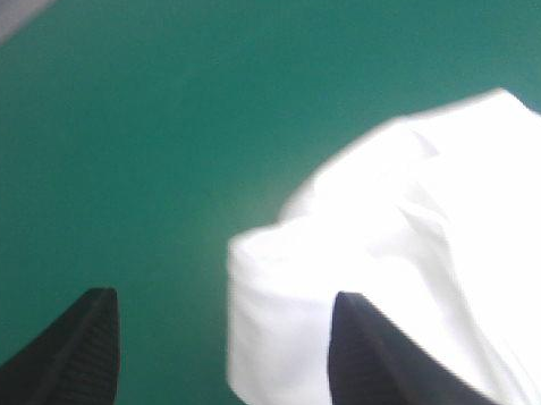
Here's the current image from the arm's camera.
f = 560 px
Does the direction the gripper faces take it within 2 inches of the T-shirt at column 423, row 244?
no
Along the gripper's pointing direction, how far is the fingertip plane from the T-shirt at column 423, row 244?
4.1 inches
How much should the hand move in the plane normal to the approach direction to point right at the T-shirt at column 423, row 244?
right: 3.3 inches; down: 1.3 inches
